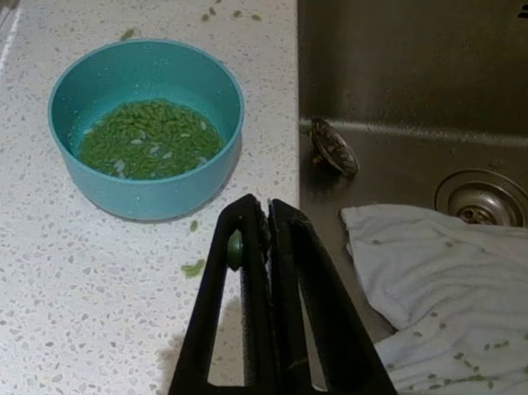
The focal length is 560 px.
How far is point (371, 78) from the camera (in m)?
0.559
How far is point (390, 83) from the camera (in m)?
0.561
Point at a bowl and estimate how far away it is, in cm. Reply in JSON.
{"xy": [146, 128], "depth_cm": 34.2}
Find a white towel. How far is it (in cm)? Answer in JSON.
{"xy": [522, 310], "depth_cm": 49.4}
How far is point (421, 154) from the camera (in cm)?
59.1
